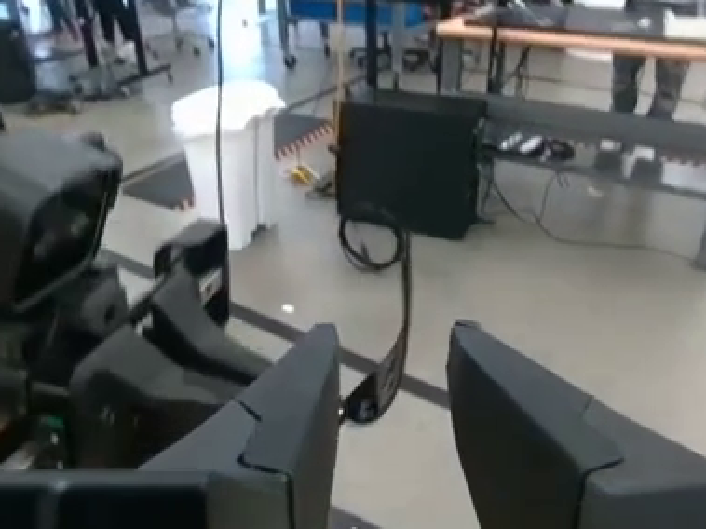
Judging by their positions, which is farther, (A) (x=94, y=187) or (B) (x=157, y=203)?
(B) (x=157, y=203)

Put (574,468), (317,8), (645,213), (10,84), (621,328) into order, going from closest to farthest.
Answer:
(574,468)
(621,328)
(645,213)
(10,84)
(317,8)

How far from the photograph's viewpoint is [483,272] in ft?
7.913

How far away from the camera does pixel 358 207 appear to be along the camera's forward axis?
2577 millimetres

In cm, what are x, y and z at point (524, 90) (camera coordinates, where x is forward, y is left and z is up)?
(312.6, -89.3, 91.2)

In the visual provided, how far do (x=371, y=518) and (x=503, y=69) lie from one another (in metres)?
2.398

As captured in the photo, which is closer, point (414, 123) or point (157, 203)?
point (414, 123)

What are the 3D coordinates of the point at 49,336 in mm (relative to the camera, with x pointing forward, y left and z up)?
(195, 99, -23)

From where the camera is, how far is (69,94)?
4.237m

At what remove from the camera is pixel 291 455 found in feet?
0.201

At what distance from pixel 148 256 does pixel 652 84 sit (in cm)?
219.7

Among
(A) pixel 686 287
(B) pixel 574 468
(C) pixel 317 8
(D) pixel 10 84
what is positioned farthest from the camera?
(C) pixel 317 8

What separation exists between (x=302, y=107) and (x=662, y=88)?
2372 millimetres

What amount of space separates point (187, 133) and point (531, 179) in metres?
1.739

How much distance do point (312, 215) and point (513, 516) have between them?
2.785m

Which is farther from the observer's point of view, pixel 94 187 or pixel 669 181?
pixel 669 181

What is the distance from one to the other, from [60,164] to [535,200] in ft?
9.527

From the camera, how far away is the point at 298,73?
4.718m

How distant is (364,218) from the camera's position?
2.593 meters

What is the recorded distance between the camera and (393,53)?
3.938 m

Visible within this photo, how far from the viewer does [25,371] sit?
189 millimetres

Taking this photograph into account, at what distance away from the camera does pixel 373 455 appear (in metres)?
1.649

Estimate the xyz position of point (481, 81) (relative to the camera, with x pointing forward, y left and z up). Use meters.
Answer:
(2.974, -0.637, 0.915)
